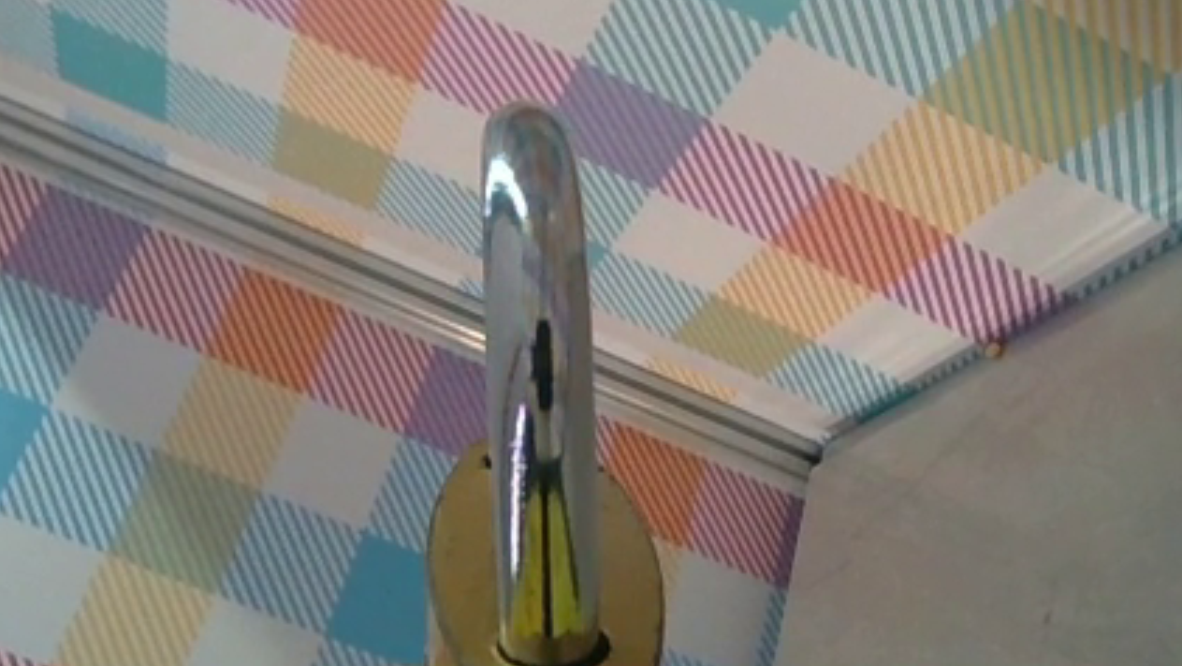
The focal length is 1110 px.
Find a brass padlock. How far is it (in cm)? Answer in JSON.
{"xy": [546, 571], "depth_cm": 6.7}
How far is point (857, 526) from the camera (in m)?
0.829
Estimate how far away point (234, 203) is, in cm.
92.9
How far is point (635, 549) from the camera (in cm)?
7.5
